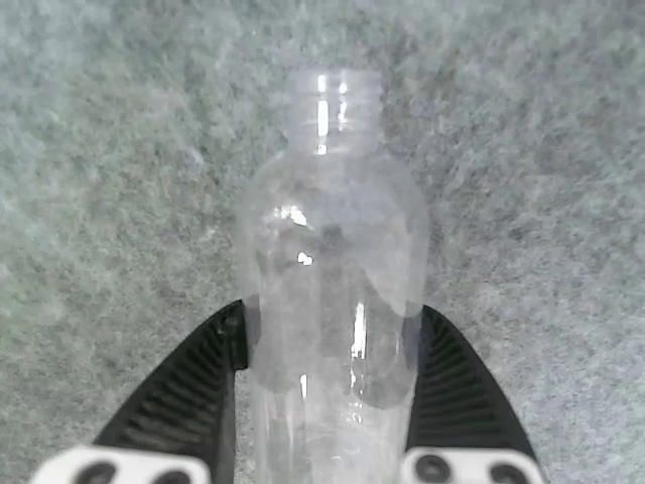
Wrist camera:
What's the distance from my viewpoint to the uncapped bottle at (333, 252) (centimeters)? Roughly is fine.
13 centimeters
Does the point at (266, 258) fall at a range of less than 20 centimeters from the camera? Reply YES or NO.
YES
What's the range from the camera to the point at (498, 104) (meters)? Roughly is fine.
0.12 meters
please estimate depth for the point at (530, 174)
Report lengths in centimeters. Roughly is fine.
13 centimeters
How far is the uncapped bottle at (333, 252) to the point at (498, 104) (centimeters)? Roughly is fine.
6 centimeters
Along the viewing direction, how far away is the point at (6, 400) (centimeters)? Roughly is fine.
15 centimeters
